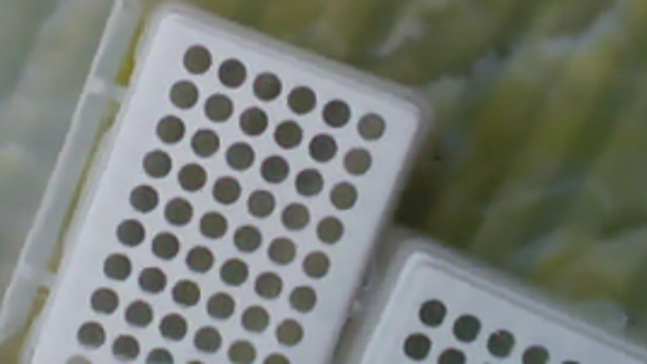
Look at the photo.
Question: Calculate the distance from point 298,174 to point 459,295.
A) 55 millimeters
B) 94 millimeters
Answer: A)

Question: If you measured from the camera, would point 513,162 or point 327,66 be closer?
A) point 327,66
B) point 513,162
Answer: A)

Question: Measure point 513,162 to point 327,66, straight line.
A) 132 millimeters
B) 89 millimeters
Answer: B)

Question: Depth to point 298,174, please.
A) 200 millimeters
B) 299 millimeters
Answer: B)

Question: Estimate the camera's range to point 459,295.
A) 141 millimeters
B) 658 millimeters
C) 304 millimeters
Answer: C)

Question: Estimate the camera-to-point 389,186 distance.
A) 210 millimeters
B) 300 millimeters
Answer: B)

